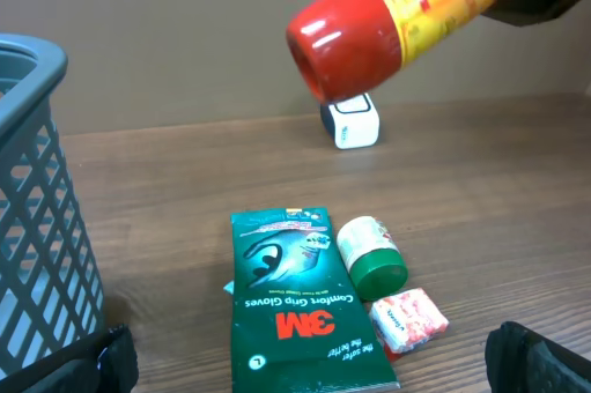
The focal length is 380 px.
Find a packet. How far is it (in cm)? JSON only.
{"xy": [307, 351], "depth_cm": 34.0}
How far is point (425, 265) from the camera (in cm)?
50.2
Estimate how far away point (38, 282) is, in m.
0.27
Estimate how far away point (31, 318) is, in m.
0.24
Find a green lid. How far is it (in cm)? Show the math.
Location: (378, 273)
Edge pixels: (354, 284), (403, 263)
Apparent size = √((403 − 354)² + (284 − 263)²) = 53 px
Real size ≈ 6.0 cm
Depth = focal length × real size / apparent size = 380 × 6.0 / 53 = 43.0 cm
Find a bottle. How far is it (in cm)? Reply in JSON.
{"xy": [355, 38], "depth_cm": 20.6}
